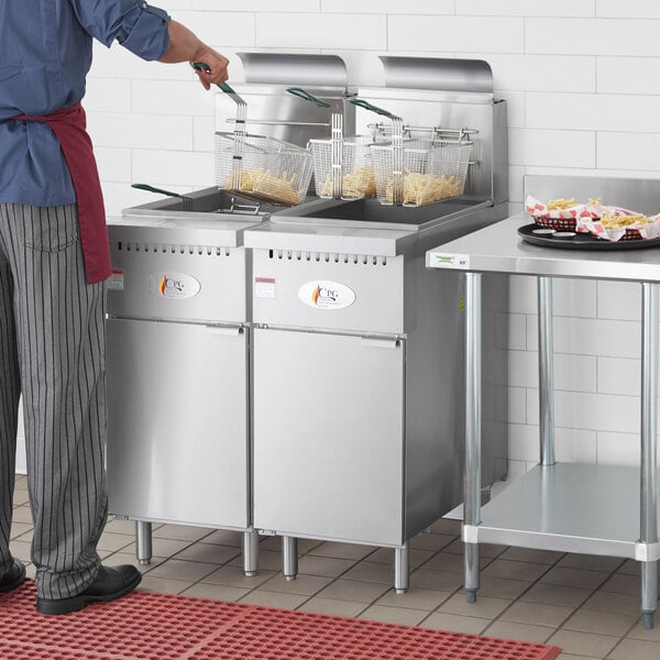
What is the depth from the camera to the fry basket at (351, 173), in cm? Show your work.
Edge pixels: (312, 168), (373, 169)
True size across the line of sight ≈ 17.7 cm
Apparent size = √((373 − 312)² + (169 − 168)²) = 61 px
Focal length ≈ 2340 px
Distance = focal length × true size ÷ apparent size = 2340 × 17.7 ÷ 61 = 679.0 cm
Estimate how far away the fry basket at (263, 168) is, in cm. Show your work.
Edge pixels: (214, 156), (311, 178)
True size across the line of sight ≈ 28.7 cm
Apparent size = √((311 − 214)² + (178 − 156)²) = 99 px
Distance = focal length × true size ÷ apparent size = 2340 × 28.7 ÷ 99 = 678.4 cm
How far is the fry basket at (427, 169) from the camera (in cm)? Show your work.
Edge pixels: (370, 158), (470, 158)
True size across the line of sight ≈ 28.4 cm
Apparent size = 470 − 370 = 100 px
Distance = focal length × true size ÷ apparent size = 2340 × 28.4 ÷ 100 = 664.6 cm
